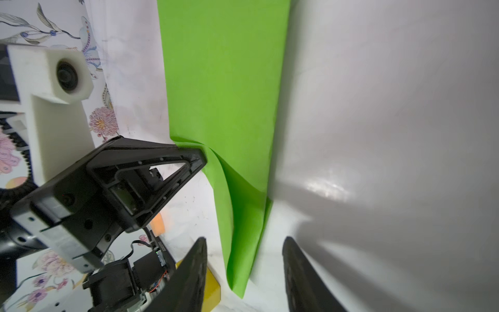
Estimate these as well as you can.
- How far would my fingertips travel in a straight line to get to the green paper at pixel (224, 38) in mm? Roughly is fine.
- 103 mm
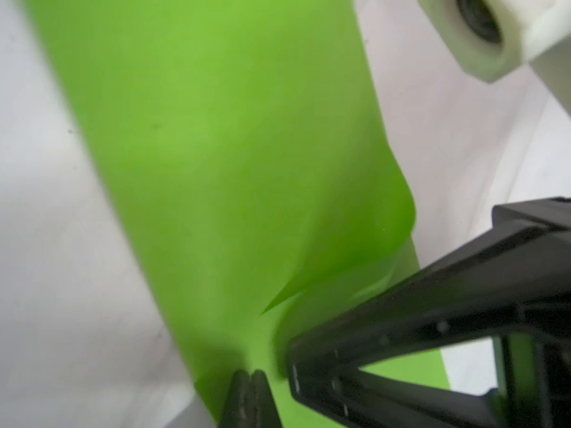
- How far would my fingertips travel in a straight line to get to the green paper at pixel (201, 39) in mm? Roughly is fine.
- 94 mm
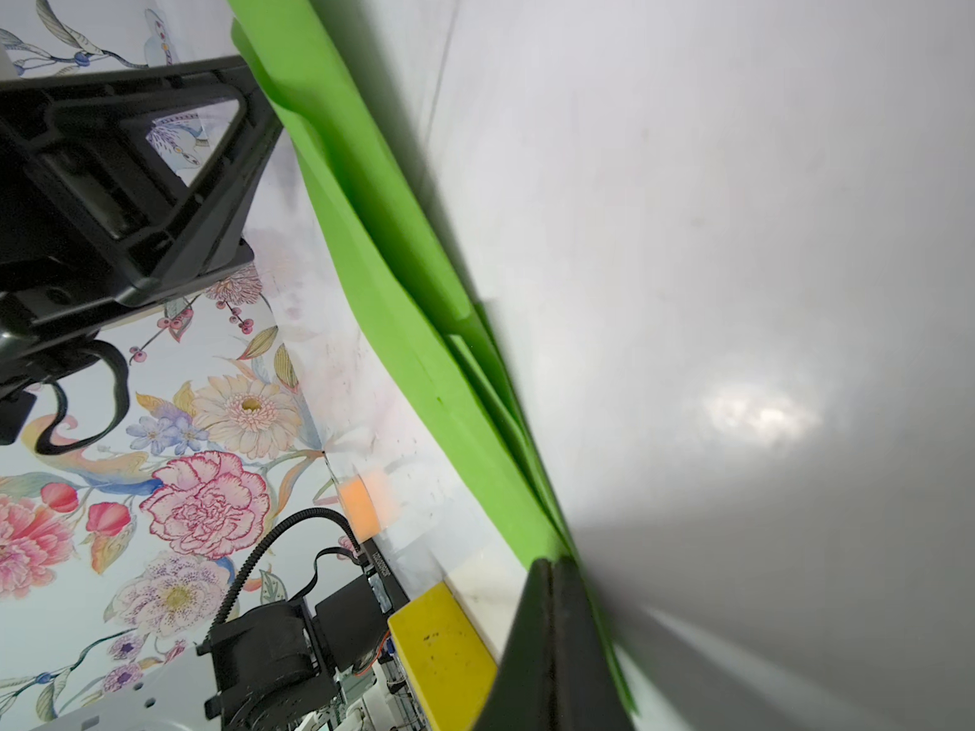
- How far would my fingertips travel in a straight line to get to the yellow block at pixel (446, 660) in mm? Roughly is fine.
- 127 mm
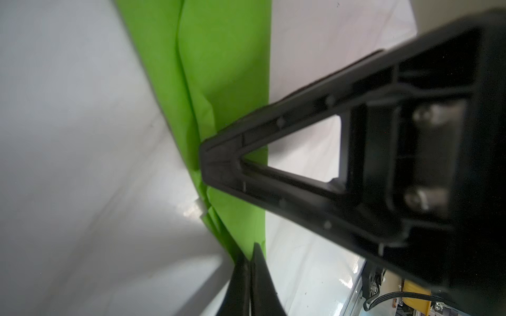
- How far would my fingertips travel in a straight line to get to the green paper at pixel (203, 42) in mm? Roughly is fine.
- 95 mm
